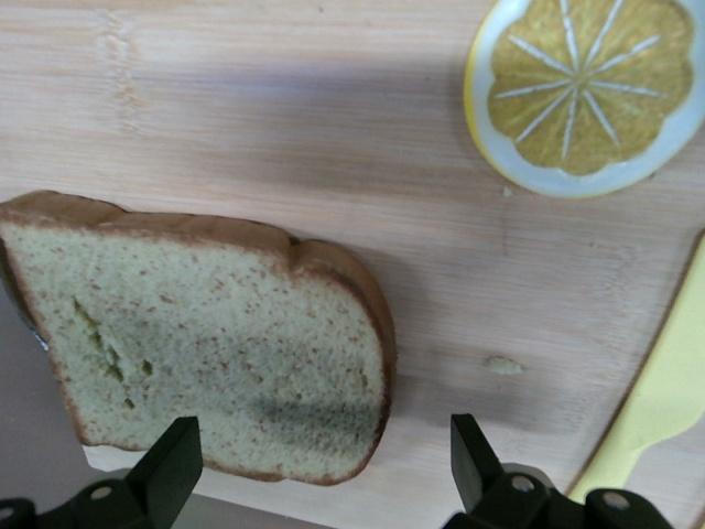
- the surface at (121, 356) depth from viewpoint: 17 centimetres
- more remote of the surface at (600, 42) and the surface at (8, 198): the surface at (8, 198)
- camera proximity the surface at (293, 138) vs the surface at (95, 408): the surface at (293, 138)
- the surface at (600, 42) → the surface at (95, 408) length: 23 centimetres
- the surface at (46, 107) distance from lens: 15 centimetres
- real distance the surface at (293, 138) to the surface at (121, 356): 11 centimetres
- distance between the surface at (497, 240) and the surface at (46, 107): 16 centimetres
